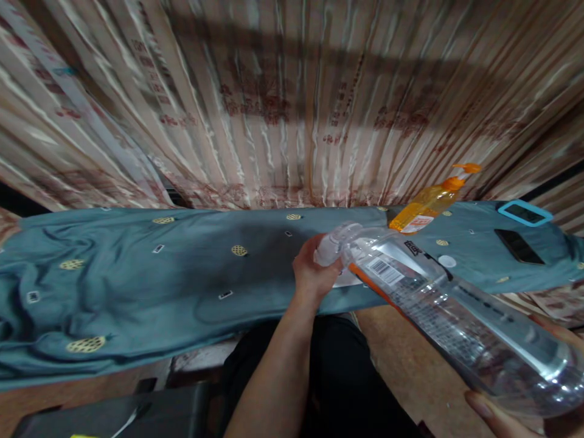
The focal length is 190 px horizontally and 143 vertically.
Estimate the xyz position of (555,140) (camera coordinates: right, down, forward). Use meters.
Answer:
(1.252, -0.498, 0.758)

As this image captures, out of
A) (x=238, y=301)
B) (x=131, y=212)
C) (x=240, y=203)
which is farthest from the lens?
(x=240, y=203)

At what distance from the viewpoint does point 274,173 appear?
0.941m

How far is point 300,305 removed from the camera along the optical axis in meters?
0.263

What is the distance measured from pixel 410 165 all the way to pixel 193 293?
1044 millimetres

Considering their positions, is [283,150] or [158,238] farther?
[283,150]

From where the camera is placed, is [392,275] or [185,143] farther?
[185,143]

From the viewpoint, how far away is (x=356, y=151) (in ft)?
2.837

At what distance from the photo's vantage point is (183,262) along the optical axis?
439mm

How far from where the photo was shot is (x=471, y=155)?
0.932 meters

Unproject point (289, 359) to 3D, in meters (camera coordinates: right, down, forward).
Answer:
(-0.002, 0.226, 0.232)

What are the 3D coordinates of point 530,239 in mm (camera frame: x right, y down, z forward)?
(818, 92, 544)

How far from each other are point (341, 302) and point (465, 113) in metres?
1.090

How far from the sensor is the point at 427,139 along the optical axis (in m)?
0.791

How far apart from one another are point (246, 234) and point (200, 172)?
573 millimetres

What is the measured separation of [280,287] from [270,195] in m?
0.697

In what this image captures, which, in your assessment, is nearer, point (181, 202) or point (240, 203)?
point (240, 203)

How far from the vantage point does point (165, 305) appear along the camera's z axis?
369mm

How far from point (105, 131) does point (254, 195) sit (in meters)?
0.537

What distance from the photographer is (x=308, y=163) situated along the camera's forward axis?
852 mm

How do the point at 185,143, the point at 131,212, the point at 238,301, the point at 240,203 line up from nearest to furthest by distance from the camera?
the point at 238,301, the point at 131,212, the point at 185,143, the point at 240,203

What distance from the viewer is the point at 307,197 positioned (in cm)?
97.4

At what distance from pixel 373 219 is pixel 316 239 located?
1.114 ft
